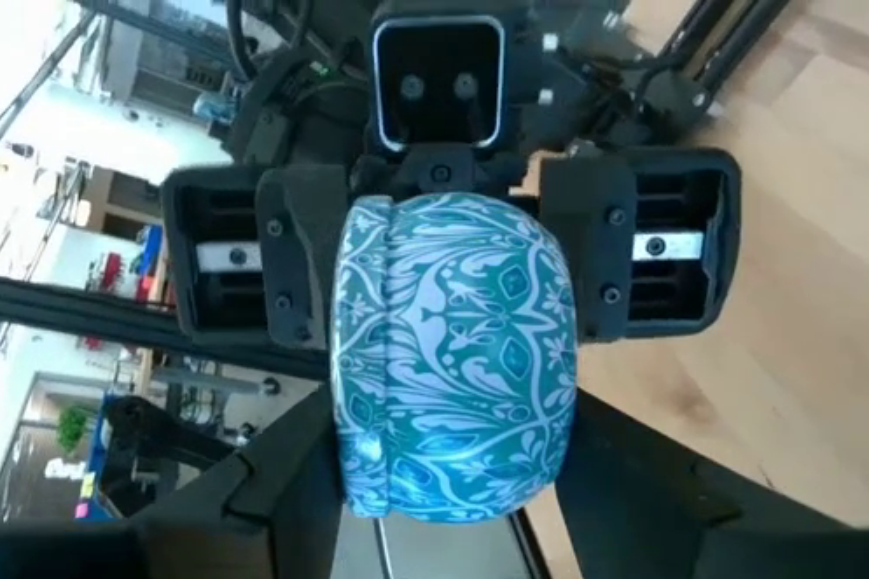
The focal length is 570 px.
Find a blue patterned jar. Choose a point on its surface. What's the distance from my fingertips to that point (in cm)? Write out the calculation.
Where the fingertips would meet: pixel (454, 406), depth ≈ 10.9 cm
Blue patterned jar: pixel (455, 326), depth ≈ 8.4 cm
Forward = object depth − fingertip depth = 8.4 − 10.9 = -2.5 cm
Right of the fingertips ≈ -0.2 cm
Down from the fingertips ≈ -1.6 cm
Distance = √(forward² + right² + down²) = √((-2.5)² + (-0.2)² + (-1.6)²) = 3.0 cm
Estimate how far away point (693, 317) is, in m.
0.193
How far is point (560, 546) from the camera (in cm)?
54.8
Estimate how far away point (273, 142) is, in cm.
26.0
